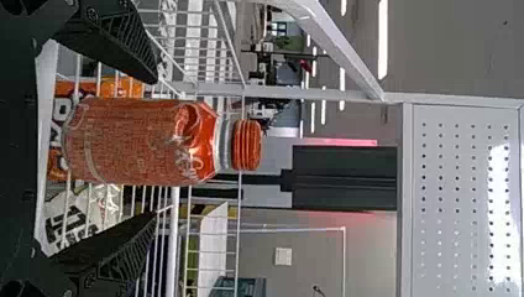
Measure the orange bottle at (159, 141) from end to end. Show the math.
Real size ≈ 12.8 cm
Edge pixels: (63, 139), (259, 145)
Size in pixels = √((259 - 63)² + (145 - 139)²) = 196 px
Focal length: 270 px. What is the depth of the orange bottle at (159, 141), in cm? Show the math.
Distance = focal length × real size / size in pixels = 270 × 12.8 / 196 = 17.6 cm
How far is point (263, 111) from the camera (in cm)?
844.3
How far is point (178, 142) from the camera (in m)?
0.17
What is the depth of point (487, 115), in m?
0.40
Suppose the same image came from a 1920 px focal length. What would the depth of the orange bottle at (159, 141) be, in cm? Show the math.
Distance = focal length × real size / size in pixels = 1920 × 12.8 / 196 = 125.4 cm
